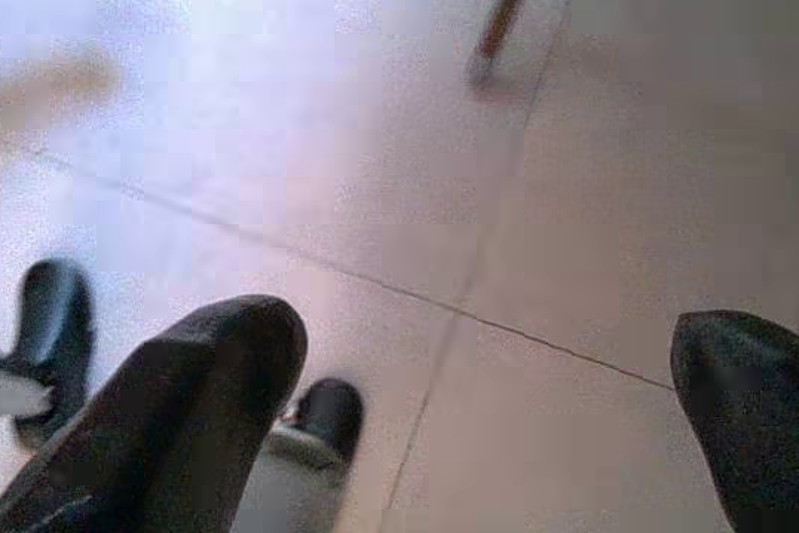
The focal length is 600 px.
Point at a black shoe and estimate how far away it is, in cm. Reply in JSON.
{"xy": [328, 414], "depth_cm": 60.8}
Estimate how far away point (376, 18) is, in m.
0.647
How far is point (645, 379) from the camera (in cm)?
64.5
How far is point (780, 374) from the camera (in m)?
0.073
